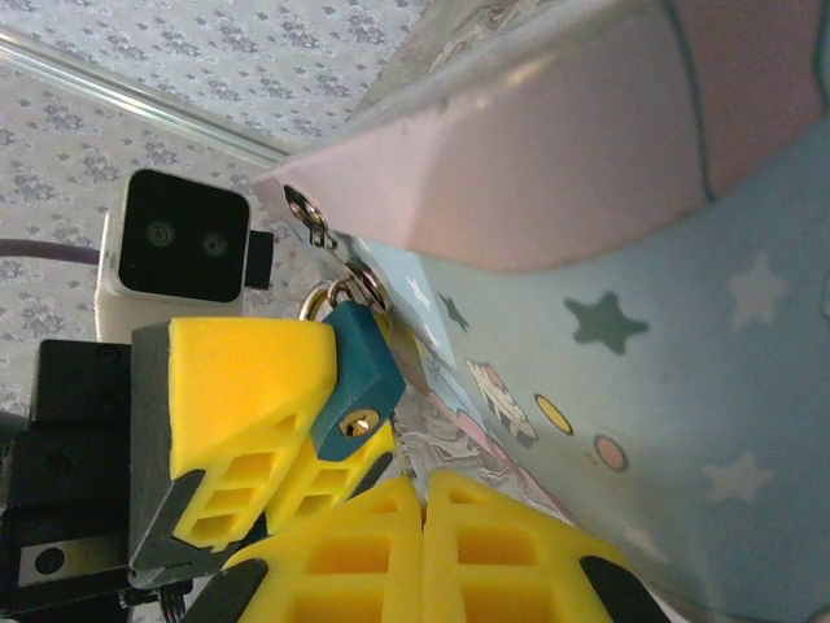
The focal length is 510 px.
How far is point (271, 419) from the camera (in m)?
0.100
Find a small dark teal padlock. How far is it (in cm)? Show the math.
Position in the image: (359, 377)
Edge pixels: (353, 453), (370, 310)
Apparent size = sqrt((370 - 353)^2 + (453 - 310)^2) = 144 px
Physical size: about 3.0 cm
Depth = focal length * physical size / apparent size = 510 * 3.0 / 144 = 10.6 cm
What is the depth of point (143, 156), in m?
0.764
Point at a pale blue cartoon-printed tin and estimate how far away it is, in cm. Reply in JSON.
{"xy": [647, 391], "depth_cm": 5.6}
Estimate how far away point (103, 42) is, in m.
0.685
